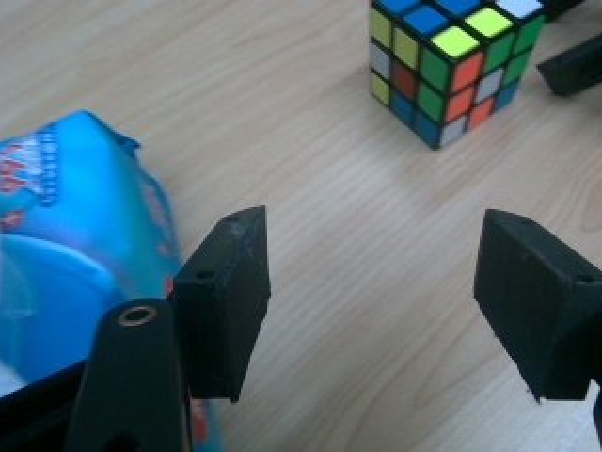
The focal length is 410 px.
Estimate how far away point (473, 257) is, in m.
0.182
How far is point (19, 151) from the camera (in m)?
0.143
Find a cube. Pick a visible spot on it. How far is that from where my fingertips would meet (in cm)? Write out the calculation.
Where the fingertips would meet: pixel (371, 253), depth ≈ 11.4 cm
Cube: pixel (452, 46), depth ≈ 16.6 cm
Forward = object depth − fingertip depth = 16.6 − 11.4 = 5.2 cm
Right of the fingertips ≈ 3.8 cm
Down from the fingertips ≈ -8.1 cm
Straight-line distance = √(forward² + right² + down²) = √(5.2² + 3.8² + (-8.1)²) = 10.3 cm
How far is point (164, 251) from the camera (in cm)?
16.6
